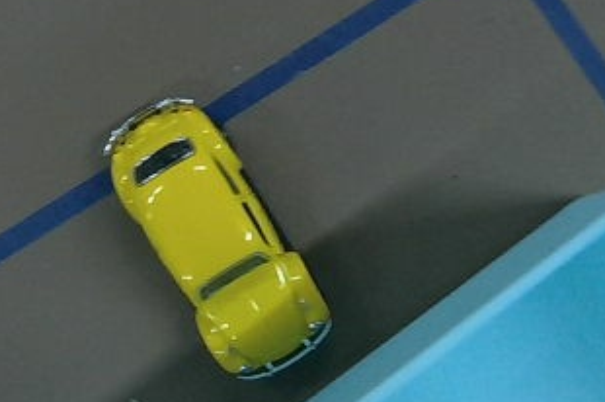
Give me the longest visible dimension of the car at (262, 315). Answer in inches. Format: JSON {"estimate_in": 5}
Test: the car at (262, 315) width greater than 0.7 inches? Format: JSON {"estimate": true}
